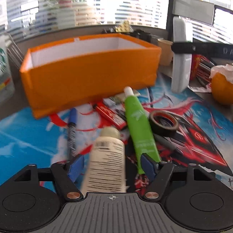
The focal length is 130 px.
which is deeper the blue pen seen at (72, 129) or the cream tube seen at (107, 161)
The blue pen lies farther out.
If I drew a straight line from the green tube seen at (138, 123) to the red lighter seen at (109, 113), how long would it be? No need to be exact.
That's roughly 0.06 metres.
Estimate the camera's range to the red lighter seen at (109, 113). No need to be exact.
About 0.23 metres.
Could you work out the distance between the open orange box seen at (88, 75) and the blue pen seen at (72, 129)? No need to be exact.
Roughly 0.10 metres.
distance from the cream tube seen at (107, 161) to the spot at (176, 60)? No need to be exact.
About 0.17 metres.
